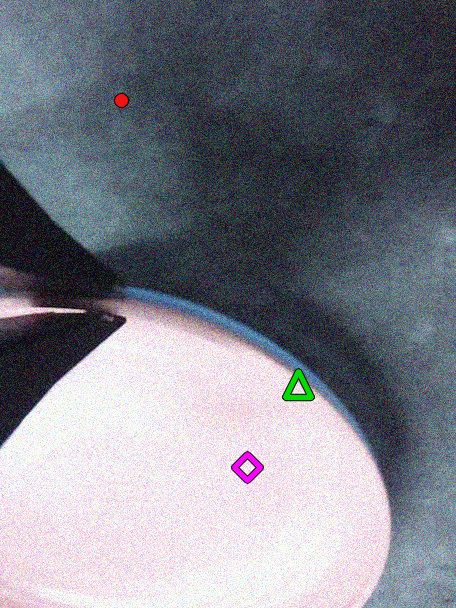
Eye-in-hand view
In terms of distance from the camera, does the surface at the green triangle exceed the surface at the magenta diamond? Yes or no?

no

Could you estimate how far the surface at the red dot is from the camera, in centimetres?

It's roughly 13.5 cm from the lens.

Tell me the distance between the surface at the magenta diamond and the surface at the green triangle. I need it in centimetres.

Best guess: 4.4 cm.

